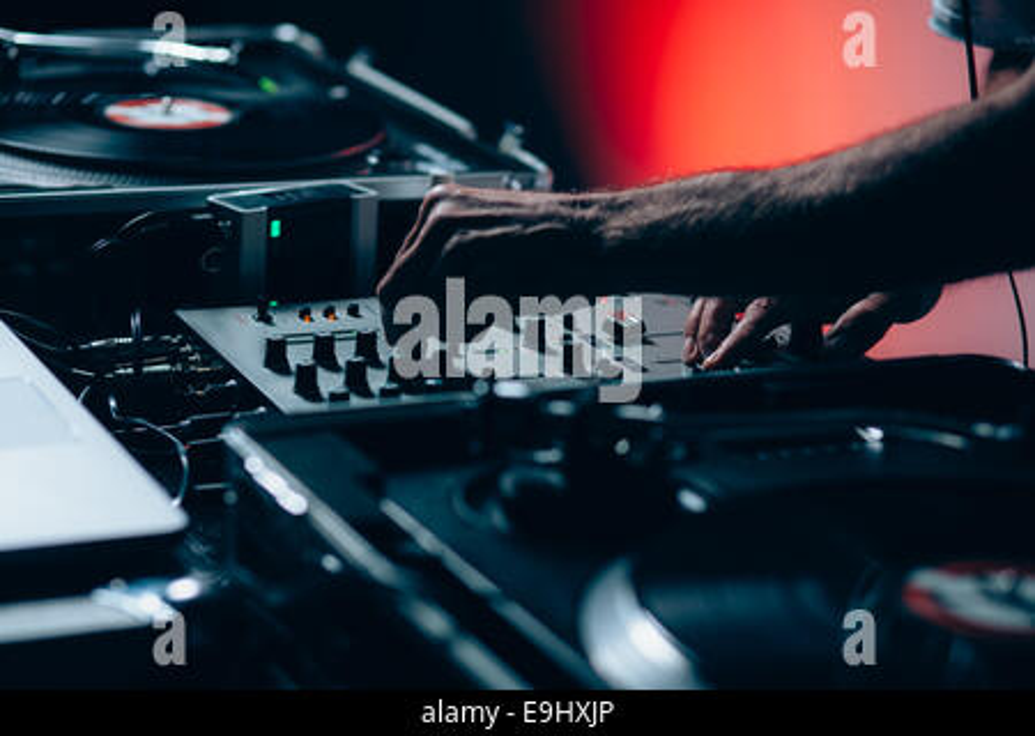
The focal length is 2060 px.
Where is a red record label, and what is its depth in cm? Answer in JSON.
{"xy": [169, 113], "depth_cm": 159.6}
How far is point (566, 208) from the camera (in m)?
1.041
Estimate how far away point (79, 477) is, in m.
0.943
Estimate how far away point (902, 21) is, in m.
1.687
